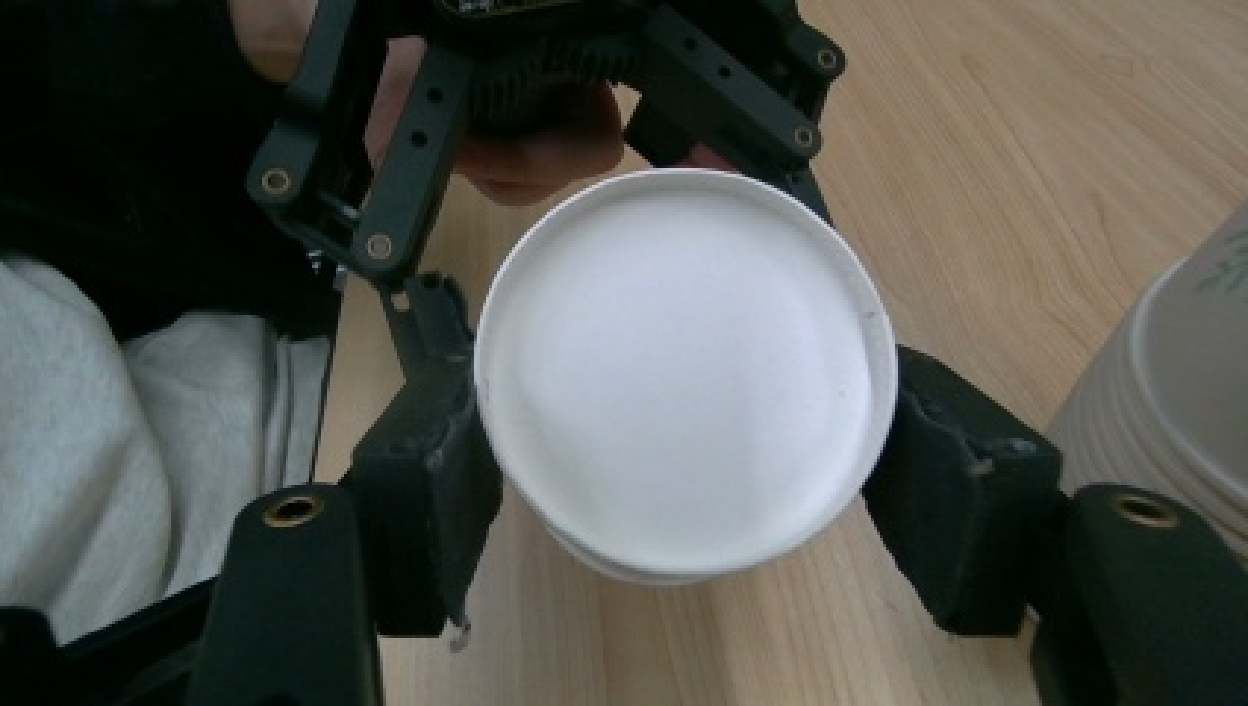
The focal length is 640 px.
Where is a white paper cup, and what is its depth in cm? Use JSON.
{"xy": [687, 354], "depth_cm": 8.6}
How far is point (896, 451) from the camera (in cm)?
8.6
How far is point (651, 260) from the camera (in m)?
0.09
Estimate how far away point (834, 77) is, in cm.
14.5
